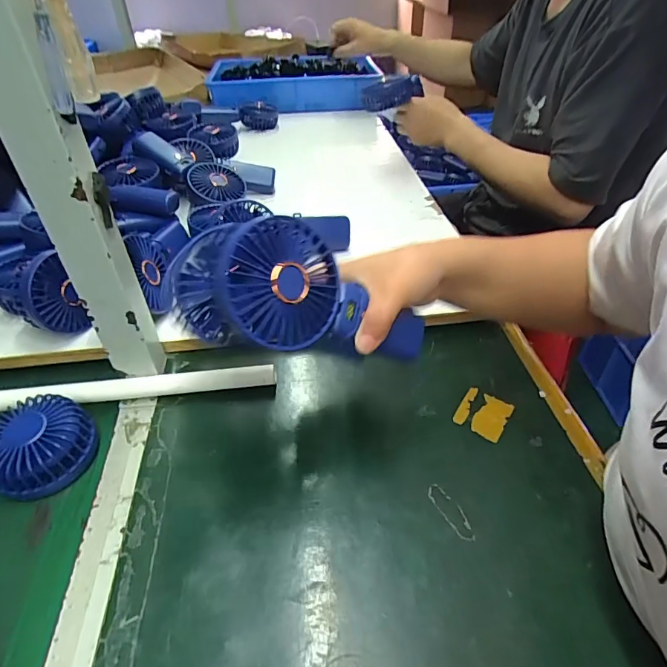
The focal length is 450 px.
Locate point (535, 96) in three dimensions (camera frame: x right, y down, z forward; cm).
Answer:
(33.5, -39.2, 73.8)

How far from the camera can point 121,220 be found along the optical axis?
1.843ft

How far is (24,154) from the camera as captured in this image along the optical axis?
298mm

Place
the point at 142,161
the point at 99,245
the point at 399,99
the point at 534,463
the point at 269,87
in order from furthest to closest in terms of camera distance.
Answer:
the point at 269,87
the point at 399,99
the point at 142,161
the point at 534,463
the point at 99,245

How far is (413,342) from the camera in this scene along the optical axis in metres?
0.500

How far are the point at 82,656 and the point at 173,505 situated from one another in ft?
0.344

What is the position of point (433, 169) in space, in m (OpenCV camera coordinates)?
(0.291, -0.477, 1.300)

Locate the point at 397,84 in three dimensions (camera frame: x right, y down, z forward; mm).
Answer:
(106, -417, 747)

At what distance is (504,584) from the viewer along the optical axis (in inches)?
12.63

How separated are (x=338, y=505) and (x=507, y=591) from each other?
13.5 cm

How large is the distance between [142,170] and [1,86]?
0.381 m

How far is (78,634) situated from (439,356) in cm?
39.1

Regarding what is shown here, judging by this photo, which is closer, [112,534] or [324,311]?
[324,311]

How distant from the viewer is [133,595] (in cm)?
31.1

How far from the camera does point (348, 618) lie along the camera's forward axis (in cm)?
30.3

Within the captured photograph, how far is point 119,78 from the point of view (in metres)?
1.274

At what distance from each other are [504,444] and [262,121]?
0.871m

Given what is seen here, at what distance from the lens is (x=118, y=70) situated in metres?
1.257

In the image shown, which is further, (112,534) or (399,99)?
(399,99)

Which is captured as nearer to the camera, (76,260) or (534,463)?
(76,260)

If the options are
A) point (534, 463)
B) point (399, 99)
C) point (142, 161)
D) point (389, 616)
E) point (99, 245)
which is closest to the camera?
point (389, 616)

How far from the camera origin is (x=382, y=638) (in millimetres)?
295

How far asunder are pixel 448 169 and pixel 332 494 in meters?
1.181
